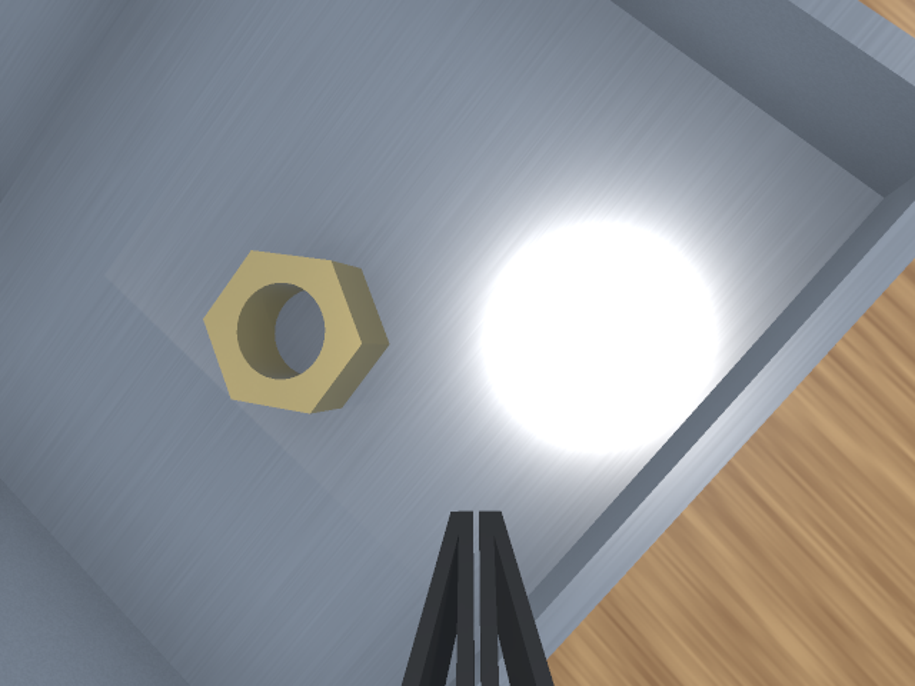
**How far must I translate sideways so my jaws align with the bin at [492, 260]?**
0.005 metres to the right

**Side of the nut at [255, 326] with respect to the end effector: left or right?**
left

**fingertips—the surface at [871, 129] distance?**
approx. 0.118 metres

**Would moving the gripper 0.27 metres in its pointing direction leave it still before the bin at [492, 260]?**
no

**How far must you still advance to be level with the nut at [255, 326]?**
approx. 0.111 metres

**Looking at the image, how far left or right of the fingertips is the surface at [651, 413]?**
0.044 metres to the right

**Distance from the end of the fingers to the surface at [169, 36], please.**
approx. 0.196 metres

